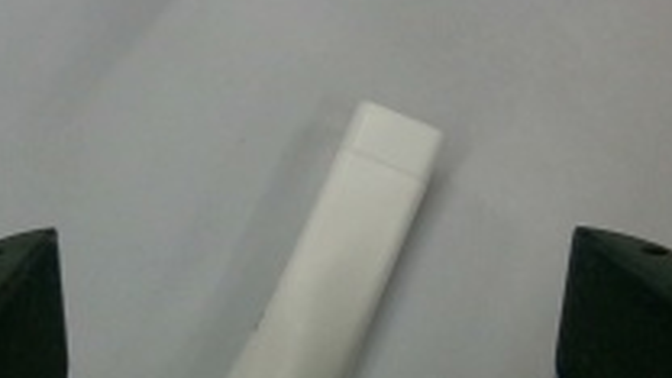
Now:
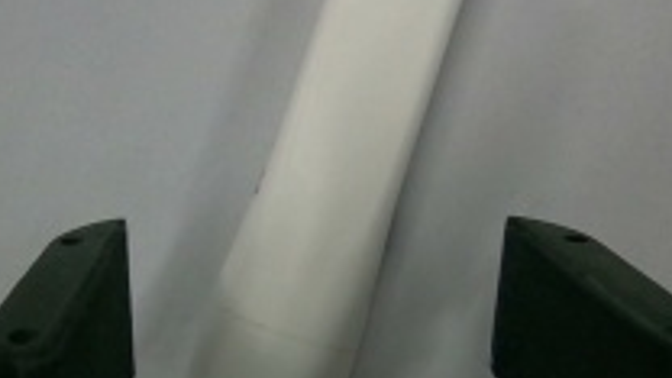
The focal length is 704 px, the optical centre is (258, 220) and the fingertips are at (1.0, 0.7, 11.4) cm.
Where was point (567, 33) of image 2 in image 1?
[499, 236]
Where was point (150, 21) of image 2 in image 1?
[182, 188]
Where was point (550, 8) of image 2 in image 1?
[487, 216]
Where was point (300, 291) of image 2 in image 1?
out of view
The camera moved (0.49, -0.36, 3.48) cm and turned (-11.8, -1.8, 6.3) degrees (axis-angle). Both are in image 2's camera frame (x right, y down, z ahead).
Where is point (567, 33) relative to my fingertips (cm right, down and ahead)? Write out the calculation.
Same point in image 1: (499, 236)
Lens distortion: small
Without the rotation = (499, 236) rotated by (11.8, 1.8, -6.3) degrees = (522, 60)
Parallax in x = 522 - 567 = -45 px
Pixels from centre = 522 - 258 = 264 px
Depth = (focal length * move right - pixels from centre * move ahead) / parallax = (704 * 0.49 - 264 * 3.48) / (-45) = (344.96 - 918.72) / (-45) = -573.76 / (-45) = 12.8 cm
Right of the camera = (x - centre x) * depth / focal length = (567 - 258) * 12.8 / 704 = 5.6 cm
Down from the camera = (y - centre y) * depth / focal length = (33 - 220) * 12.8 / 704 = -3.4 cm
Offset = (right, down, depth) - fingertips = (5.6, -3.4, 12.8) - (1.0, 0.7, 11.4) = (4.6, -4.1, 1.4) cm
Would the fingertips close on that exact spot? no
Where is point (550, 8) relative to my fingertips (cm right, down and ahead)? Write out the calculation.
Same point in image 1: (487, 216)
Lens distortion: small
Without the rotation = (487, 216) rotated by (11.8, 1.8, -6.3) degrees = (508, 40)
Parallax in x = 508 - 550 = -42 px
Pixels from centre = 508 - 258 = 250 px
Depth = (focal length * move right - pixels from centre * move ahead) / parallax = (704 * 0.49 - 250 * 3.48) / (-42) = (344.96 - 870) / (-42) = -525.04 / (-42) = 12.5 cm
Right of the camera = (x - centre x) * depth / focal length = (550 - 258) * 12.5 / 704 = 5.2 cm
Down from the camera = (y - centre y) * depth / focal length = (8 - 220) * 12.5 / 704 = -3.8 cm
Offset = (right, down, depth) - fingertips = (5.2, -3.8, 12.5) - (1.0, 0.7, 11.4) = (4.2, -4.5, 1.1) cm
Would the fingertips close on that exact spot? no
